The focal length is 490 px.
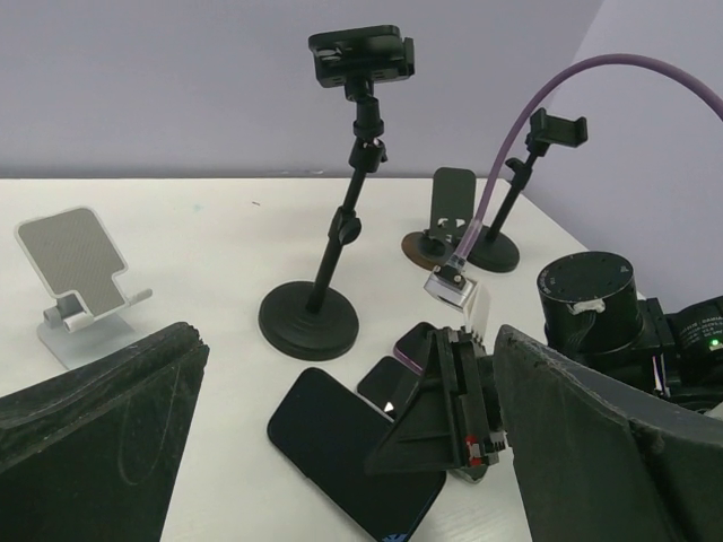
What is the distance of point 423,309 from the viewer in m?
0.625

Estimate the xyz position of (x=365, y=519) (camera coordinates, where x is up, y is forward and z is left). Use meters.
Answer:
(-0.191, 0.371, -0.003)

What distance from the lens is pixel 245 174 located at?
0.782m

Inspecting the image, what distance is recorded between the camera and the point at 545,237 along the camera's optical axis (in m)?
0.882

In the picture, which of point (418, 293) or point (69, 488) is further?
point (418, 293)

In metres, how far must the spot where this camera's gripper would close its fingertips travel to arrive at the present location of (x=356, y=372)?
0.376

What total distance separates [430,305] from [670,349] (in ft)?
1.155

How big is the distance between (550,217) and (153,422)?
1004 millimetres

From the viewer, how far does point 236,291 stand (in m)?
0.561

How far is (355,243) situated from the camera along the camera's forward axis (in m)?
0.702

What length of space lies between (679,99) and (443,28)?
15.56 inches

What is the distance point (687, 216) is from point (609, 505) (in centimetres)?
86.5

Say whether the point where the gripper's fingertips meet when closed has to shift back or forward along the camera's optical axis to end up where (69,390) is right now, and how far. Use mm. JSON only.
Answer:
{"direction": "back", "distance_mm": 59}

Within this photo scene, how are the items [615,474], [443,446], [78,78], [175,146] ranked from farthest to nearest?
[175,146] > [78,78] > [443,446] > [615,474]

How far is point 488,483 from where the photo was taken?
45.0 centimetres

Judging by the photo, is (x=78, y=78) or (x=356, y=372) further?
(x=78, y=78)

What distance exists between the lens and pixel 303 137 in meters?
0.785

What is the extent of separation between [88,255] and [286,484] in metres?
0.251

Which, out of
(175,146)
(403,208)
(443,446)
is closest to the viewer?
(443,446)

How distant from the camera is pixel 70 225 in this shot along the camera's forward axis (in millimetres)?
403

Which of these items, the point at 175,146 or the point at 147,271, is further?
the point at 175,146

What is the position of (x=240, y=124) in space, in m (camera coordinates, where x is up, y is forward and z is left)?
(0.216, 0.723, 0.180)

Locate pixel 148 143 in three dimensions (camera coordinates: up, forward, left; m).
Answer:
(0.177, 0.681, 0.297)

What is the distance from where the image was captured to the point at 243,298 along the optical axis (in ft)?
1.820

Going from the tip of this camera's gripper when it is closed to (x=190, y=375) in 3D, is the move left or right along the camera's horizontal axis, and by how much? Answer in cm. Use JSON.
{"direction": "left", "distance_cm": 4.3}

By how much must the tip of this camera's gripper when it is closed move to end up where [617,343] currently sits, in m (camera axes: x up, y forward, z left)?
(-0.027, 0.150, -0.162)

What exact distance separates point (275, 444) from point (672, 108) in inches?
31.53
